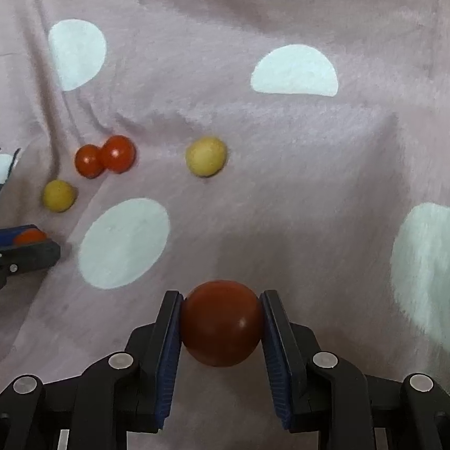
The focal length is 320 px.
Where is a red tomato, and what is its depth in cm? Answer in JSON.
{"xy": [116, 156], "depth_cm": 24.2}
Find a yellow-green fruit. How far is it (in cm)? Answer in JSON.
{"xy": [57, 196], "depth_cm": 23.4}
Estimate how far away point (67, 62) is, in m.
0.244
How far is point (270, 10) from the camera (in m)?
0.219
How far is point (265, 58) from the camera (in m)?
0.241
